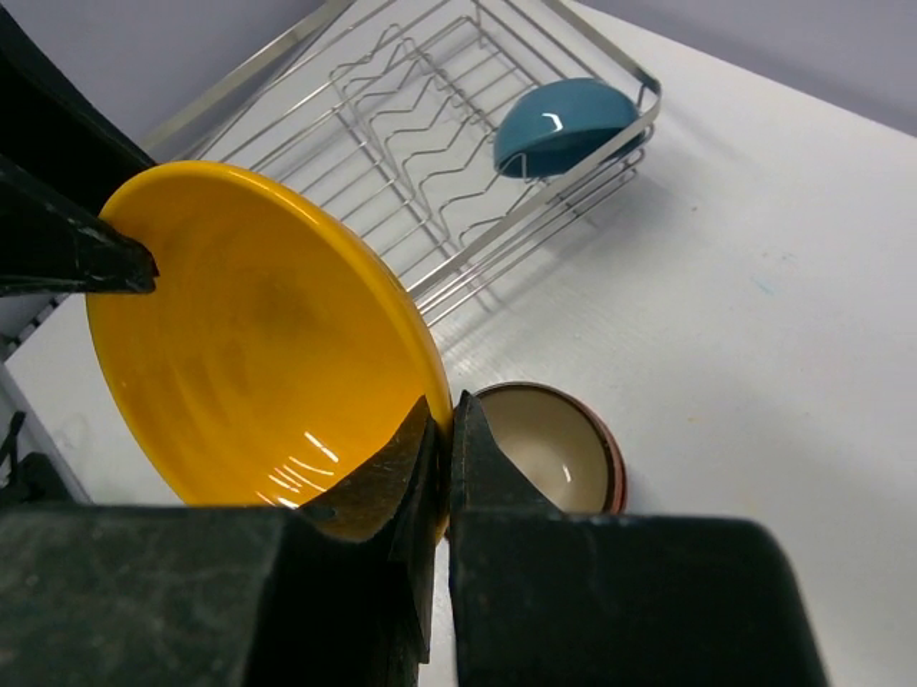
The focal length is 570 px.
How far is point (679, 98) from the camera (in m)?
0.518
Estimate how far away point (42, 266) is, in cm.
14.6
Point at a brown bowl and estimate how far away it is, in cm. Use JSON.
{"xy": [552, 437], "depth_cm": 36.6}
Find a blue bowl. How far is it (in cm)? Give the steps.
Position in the image: (562, 120)
Edges: (495, 169), (609, 86)
Size in the image = √((609 − 495)² + (169 − 86)²) = 141 px
True size ≈ 9.9 cm
Depth = focal length × true size ÷ size in the image = 570 × 9.9 ÷ 141 = 40.0 cm
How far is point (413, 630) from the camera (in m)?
0.075
